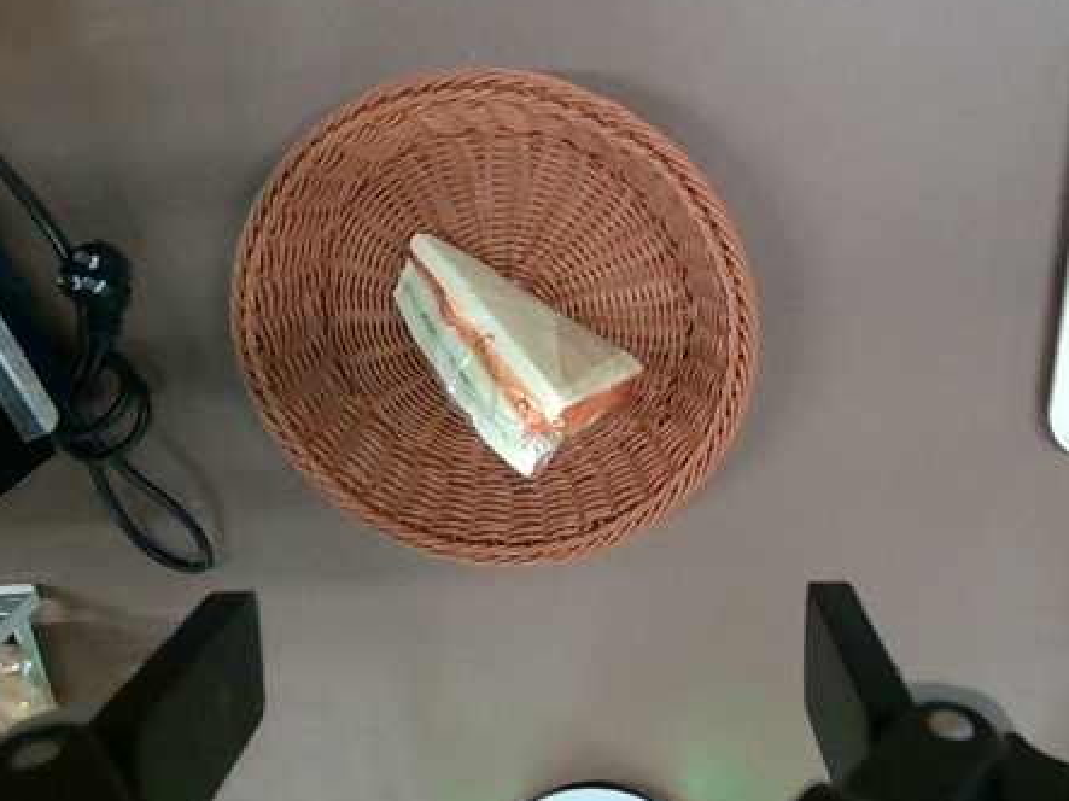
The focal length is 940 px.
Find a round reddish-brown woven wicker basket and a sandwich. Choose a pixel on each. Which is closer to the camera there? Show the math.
Round reddish-brown woven wicker basket: at (339, 206), depth ≈ 53.7 cm
Sandwich: at (510, 353), depth ≈ 47.1 cm
Compare the depths: 47.1 < 53.7
Closer to the camera: sandwich
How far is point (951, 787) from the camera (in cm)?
9.7
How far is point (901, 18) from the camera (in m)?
0.514
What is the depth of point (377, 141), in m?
0.508
